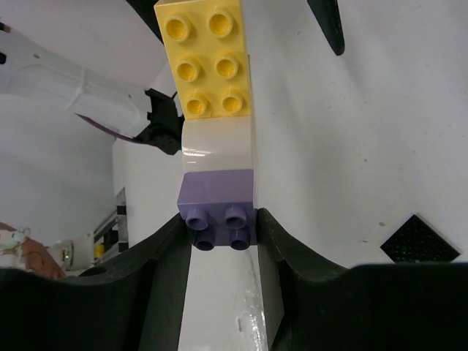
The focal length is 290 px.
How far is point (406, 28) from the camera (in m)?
0.295
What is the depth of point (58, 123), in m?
1.080
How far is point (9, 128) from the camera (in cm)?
104.1
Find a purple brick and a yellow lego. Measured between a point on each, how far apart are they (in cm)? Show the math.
Purple brick: pixel (215, 202), depth ≈ 11.7 cm
Yellow lego: pixel (202, 31), depth ≈ 10.7 cm
Gap in the image plane ≈ 6.5 cm
Depth gap = 11.7 − 10.7 = 1.0 cm
Straight-line distance = √(gap in the image plane² + depth gap²) = √(6.5² + 1.0²) = 6.6 cm
